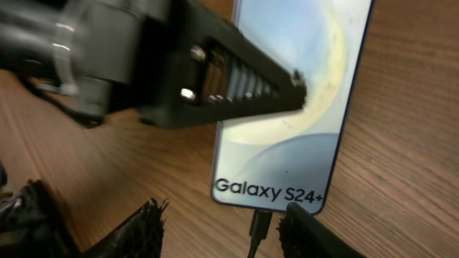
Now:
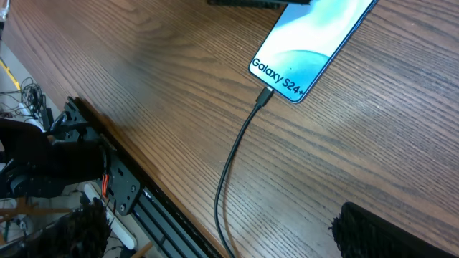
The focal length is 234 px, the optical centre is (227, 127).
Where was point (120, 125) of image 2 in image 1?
[80, 220]
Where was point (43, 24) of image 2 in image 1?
[25, 99]
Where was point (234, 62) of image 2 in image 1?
[207, 176]
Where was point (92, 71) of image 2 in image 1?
[64, 155]
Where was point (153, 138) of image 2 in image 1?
hidden
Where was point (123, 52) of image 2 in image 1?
[100, 143]
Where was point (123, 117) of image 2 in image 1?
[86, 211]
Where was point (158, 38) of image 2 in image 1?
[137, 137]
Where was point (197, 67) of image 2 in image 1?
[171, 174]
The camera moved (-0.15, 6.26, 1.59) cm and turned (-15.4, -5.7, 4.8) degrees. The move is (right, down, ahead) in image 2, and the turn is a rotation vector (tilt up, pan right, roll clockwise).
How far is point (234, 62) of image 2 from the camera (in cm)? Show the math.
Same point in image 1: (207, 176)
Lens distortion: small
Corrected for the turn = (207, 176) rotated by (15.4, 5.7, -4.8) degrees = (232, 113)
Shift in y = 113 − 62 = 51 px
Pixels from centre = 113 − 127 = -14 px
Depth = (focal length × move down − pixels from centre × move ahead) / shift = (234 × 6.26 − (-14) × 1.59) / 51 = (1464.84 − (-22.26)) / 51 = 1487.1 / 51 = 29.2 cm
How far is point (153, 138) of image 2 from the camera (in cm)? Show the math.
Same point in image 1: hidden, so can't triangulate
Depth ≈ 35.9 cm
